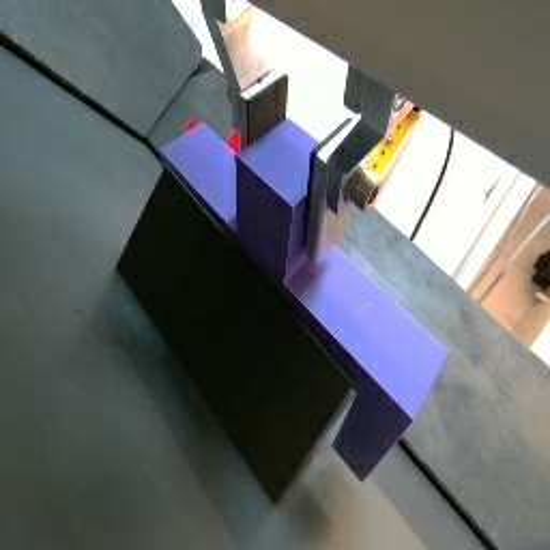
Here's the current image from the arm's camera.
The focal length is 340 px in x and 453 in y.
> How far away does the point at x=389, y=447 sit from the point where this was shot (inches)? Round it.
5 in.
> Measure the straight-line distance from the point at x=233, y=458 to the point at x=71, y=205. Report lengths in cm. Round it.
14 cm.
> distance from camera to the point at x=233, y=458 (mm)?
135 mm.
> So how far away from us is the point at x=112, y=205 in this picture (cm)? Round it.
24 cm.
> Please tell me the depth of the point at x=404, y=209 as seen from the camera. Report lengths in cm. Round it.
54 cm.
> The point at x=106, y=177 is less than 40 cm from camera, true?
Yes.
